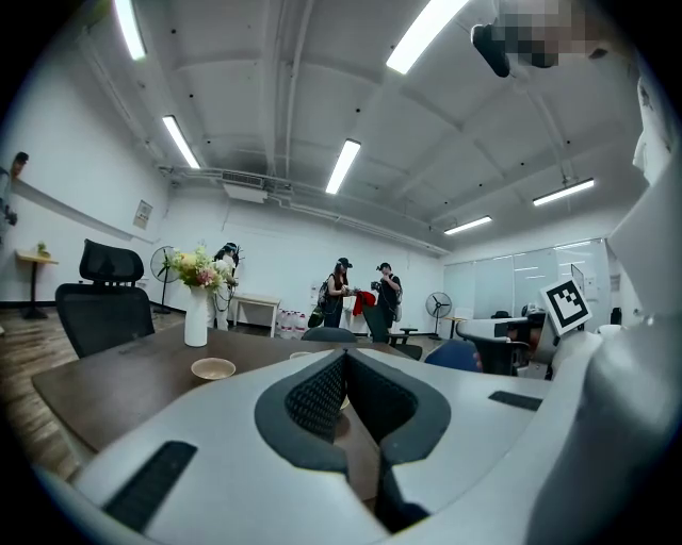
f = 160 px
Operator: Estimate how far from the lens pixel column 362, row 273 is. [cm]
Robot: roughly 392 cm
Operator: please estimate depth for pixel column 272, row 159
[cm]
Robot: roughly 240 cm
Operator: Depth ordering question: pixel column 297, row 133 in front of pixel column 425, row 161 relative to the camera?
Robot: yes
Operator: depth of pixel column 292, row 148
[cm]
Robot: roughly 248 cm
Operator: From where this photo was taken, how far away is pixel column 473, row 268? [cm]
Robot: roughly 370 cm
